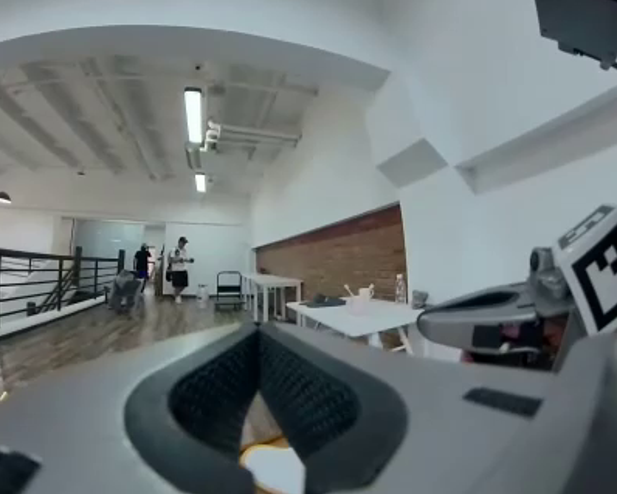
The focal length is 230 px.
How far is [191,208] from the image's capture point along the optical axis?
17.190 feet

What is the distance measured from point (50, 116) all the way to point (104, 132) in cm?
112.4

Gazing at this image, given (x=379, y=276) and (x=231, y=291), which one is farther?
(x=231, y=291)

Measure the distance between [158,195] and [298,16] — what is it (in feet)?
17.52

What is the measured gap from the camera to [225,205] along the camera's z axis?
5.65m

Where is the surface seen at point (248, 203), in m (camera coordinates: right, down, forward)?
(-1.560, -1.135, 5.938)

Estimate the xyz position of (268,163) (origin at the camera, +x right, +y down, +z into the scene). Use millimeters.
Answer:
(-795, -1746, 4614)

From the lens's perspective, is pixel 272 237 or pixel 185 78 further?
pixel 272 237

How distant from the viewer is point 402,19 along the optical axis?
1166 mm

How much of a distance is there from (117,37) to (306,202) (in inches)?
102.29

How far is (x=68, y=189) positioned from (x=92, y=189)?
0.65 meters

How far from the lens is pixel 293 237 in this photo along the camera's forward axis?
373.3 centimetres

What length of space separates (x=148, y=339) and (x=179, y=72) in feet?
11.51

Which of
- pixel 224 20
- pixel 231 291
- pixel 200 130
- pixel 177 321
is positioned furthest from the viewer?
pixel 231 291

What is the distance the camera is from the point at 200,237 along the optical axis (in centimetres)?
533.4

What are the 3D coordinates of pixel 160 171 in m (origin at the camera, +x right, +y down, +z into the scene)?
(-3.549, -1.786, 4.704)

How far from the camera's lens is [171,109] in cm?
286.0

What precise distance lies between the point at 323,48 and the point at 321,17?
0.32m

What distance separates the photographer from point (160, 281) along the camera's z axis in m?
5.31

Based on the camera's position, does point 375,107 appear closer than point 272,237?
Yes

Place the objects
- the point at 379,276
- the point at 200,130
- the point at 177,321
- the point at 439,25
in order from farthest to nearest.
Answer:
the point at 177,321
the point at 200,130
the point at 379,276
the point at 439,25

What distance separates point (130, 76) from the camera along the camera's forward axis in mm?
1697

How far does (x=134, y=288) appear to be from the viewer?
11.322 feet
